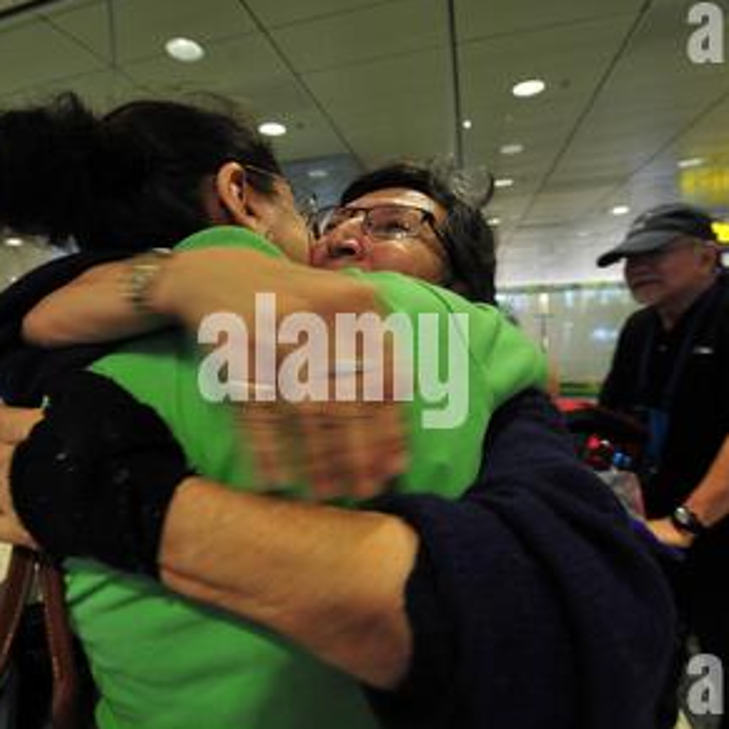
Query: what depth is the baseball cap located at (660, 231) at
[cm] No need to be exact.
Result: 107
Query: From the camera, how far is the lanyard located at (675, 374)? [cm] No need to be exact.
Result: 106
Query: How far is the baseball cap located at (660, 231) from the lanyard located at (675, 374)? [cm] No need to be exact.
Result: 27
